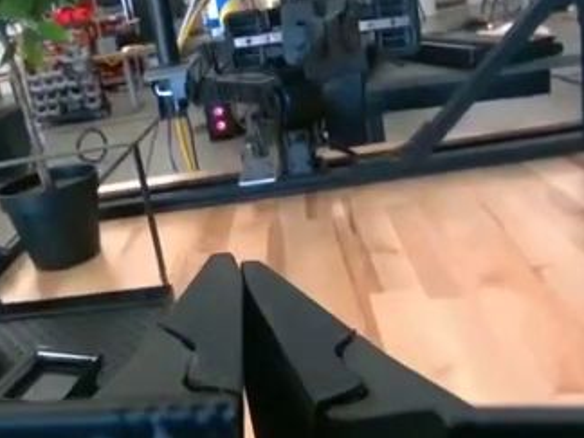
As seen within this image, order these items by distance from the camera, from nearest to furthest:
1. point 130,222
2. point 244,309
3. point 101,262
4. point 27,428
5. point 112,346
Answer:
1. point 27,428
2. point 244,309
3. point 112,346
4. point 101,262
5. point 130,222

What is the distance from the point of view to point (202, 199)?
24.21 inches

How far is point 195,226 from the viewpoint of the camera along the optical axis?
56.0 centimetres

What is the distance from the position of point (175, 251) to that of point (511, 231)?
27.1 centimetres

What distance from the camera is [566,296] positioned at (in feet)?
1.276

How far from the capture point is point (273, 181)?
2.047 ft

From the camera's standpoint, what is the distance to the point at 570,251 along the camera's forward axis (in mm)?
433

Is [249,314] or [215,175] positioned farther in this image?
[215,175]

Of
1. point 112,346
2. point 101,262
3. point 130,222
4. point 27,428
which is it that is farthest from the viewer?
point 130,222

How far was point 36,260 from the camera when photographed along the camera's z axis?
0.547 m

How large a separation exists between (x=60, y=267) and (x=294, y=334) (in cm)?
51.2

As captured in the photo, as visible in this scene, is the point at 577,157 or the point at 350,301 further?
the point at 577,157

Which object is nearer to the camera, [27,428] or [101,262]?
[27,428]

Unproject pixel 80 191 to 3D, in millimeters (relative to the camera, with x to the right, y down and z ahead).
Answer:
(-207, -26, 545)

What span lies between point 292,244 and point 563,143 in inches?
11.38

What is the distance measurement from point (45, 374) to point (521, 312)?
0.308 metres

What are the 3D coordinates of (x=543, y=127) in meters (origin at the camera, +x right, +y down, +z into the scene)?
(0.254, -0.096, 0.646)

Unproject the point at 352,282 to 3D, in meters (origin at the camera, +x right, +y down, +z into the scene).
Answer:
(0.041, 0.045, 0.437)

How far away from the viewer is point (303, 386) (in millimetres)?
69

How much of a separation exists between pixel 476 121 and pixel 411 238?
25.5 cm

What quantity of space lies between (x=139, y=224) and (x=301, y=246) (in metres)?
0.191

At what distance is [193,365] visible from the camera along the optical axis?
0.219ft

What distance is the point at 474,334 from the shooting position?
368mm
